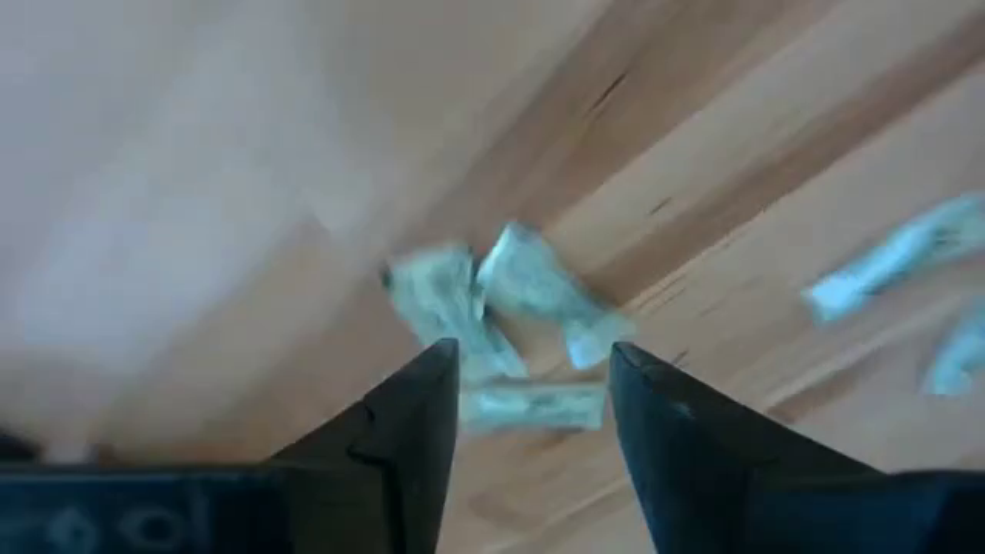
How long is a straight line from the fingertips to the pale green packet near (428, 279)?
8cm

